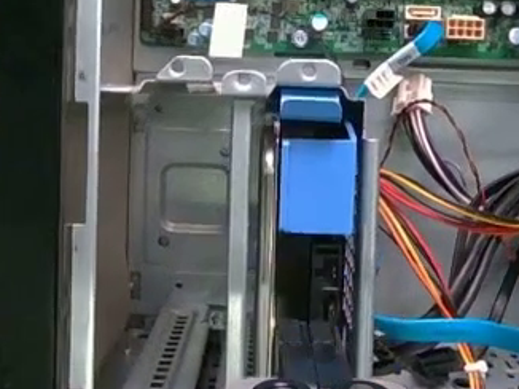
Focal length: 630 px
Looking at the picture, what's the actual width of the blue carrier bracket? -> 21 millimetres
depth of the blue carrier bracket -> 175 millimetres
longest dimension the blue carrier bracket -> 41 millimetres
